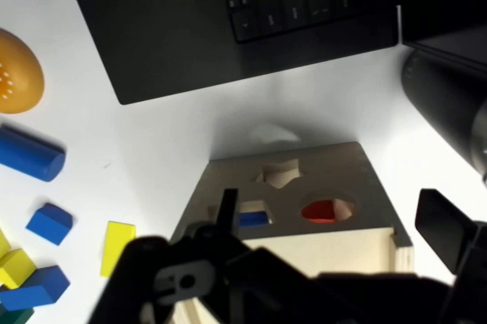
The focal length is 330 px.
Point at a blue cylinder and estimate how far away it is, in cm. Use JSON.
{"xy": [10, 149], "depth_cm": 28.5}
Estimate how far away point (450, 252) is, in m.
0.13
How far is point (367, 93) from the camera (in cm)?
27.6
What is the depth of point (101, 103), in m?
0.29
